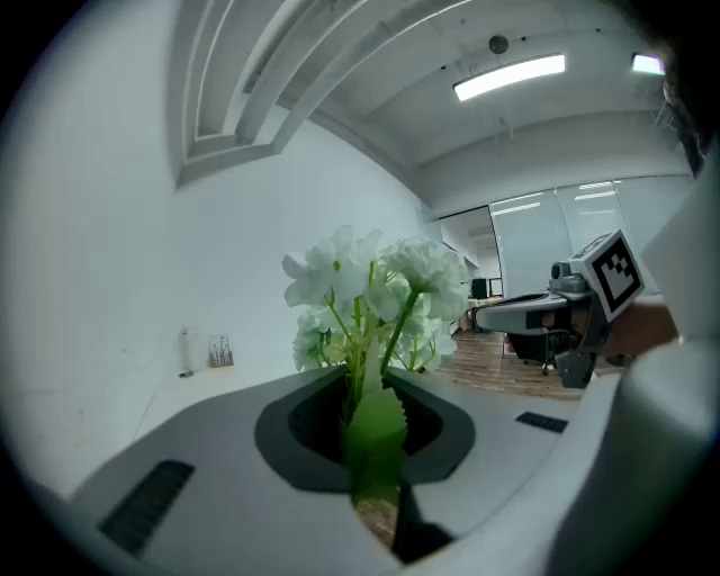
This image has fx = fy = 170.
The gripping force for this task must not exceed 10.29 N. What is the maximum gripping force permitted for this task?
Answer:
10.29 N
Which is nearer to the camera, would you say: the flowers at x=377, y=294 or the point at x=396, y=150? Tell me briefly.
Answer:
The flowers at x=377, y=294.
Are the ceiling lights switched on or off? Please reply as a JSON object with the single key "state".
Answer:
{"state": "on"}
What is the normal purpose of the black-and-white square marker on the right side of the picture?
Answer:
It is normally used to let a camera identify and track the position of the object that carries it.
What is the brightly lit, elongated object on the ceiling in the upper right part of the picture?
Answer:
It is a ceiling light.
